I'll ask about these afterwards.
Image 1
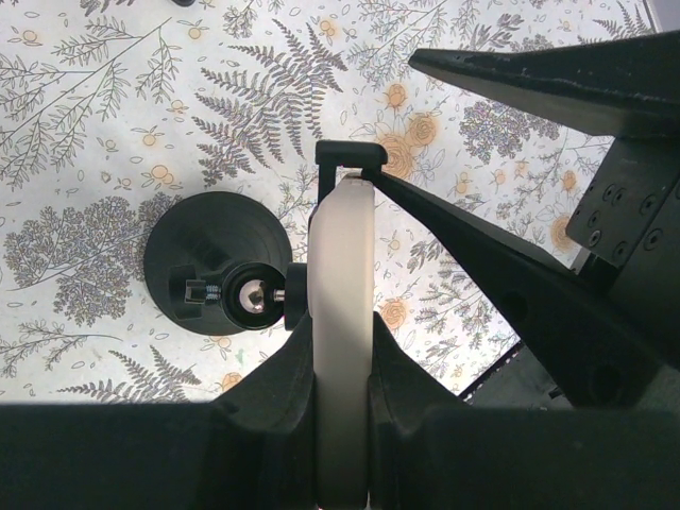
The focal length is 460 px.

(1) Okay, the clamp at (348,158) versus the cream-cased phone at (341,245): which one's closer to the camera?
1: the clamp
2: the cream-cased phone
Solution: 2
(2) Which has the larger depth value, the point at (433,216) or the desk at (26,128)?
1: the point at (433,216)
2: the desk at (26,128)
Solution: 2
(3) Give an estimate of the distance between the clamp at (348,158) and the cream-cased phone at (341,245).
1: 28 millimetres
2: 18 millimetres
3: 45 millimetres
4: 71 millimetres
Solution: 4
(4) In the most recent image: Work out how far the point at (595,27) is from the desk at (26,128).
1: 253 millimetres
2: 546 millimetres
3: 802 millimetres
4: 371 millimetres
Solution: 2
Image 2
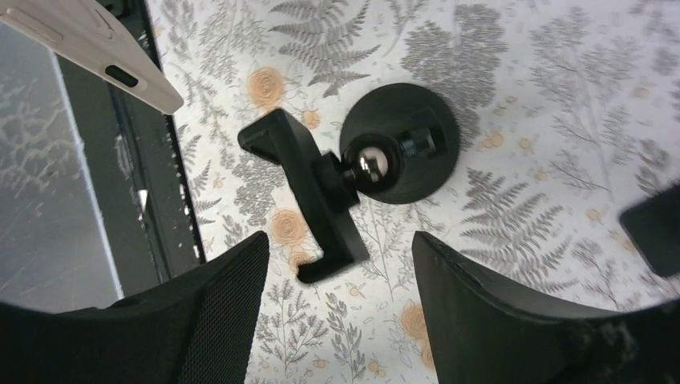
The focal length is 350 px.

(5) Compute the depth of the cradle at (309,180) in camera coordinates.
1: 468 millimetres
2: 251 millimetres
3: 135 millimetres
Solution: 3
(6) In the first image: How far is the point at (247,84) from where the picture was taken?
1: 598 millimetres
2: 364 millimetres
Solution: 2
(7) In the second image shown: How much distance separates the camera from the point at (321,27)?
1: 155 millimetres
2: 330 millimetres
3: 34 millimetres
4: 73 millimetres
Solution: 2
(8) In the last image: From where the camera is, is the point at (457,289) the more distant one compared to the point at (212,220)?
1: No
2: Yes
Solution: 1
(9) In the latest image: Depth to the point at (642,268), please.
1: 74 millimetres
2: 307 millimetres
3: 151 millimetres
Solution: 2
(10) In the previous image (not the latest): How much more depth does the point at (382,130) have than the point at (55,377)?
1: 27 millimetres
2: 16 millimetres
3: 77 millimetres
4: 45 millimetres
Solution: 3
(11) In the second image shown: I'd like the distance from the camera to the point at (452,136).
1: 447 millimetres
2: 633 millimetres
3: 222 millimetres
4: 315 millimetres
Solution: 4
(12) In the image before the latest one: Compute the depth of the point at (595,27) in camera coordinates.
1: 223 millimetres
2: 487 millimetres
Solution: 2
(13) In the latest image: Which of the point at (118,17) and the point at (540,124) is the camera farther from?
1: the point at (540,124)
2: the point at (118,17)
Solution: 2
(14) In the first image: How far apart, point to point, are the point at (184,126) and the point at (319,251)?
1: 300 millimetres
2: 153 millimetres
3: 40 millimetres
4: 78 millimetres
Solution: 1
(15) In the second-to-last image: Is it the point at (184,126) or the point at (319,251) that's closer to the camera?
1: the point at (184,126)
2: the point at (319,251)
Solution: 2
